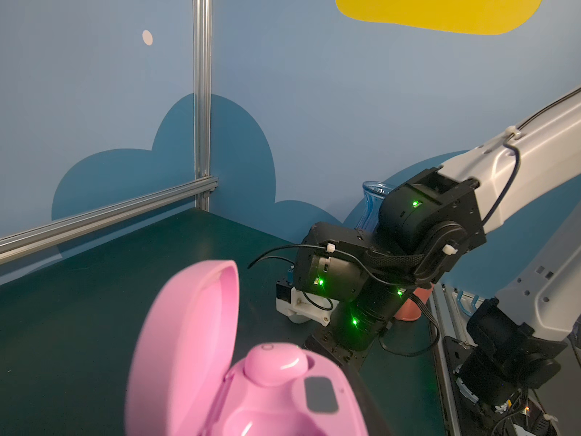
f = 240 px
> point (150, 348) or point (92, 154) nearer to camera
point (150, 348)
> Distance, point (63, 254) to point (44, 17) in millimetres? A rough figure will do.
373 millimeters
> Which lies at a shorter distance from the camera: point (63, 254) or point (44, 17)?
point (44, 17)
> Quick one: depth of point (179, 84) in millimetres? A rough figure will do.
645 millimeters
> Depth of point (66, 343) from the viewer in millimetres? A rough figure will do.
321 millimeters
